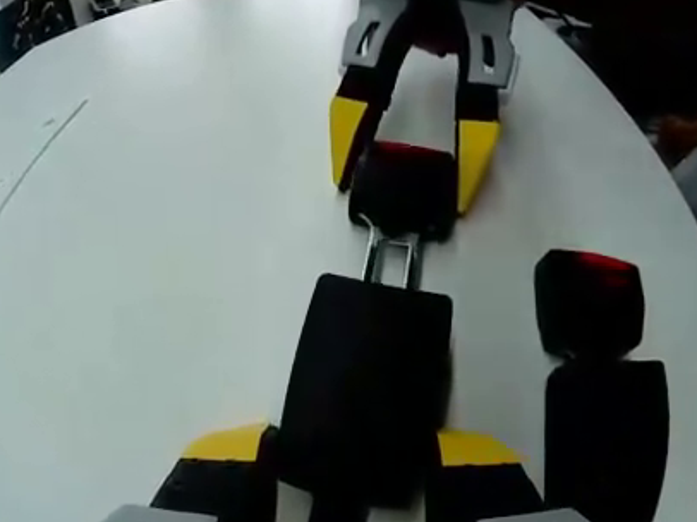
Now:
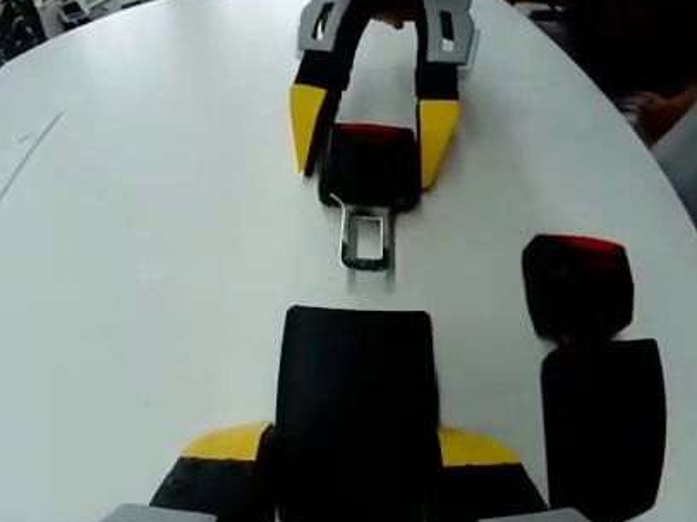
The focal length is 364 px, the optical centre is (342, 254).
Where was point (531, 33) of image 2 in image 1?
[563, 54]
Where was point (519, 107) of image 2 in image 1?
[546, 125]
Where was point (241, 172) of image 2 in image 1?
[266, 174]
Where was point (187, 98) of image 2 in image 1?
[216, 96]
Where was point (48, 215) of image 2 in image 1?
[69, 203]
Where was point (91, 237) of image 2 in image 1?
[111, 228]
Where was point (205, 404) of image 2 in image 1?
[216, 404]
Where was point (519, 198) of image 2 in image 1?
[542, 217]
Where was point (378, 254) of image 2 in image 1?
moved
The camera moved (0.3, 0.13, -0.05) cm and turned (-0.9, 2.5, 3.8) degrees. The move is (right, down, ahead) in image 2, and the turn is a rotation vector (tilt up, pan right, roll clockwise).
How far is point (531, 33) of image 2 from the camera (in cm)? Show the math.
Same point in image 1: (563, 54)
Lens distortion: too large to triangulate
Estimated depth: about 36.8 cm
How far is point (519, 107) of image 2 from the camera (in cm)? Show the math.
Same point in image 1: (546, 125)
Lens distortion: too large to triangulate
Estimated depth: about 25.1 cm
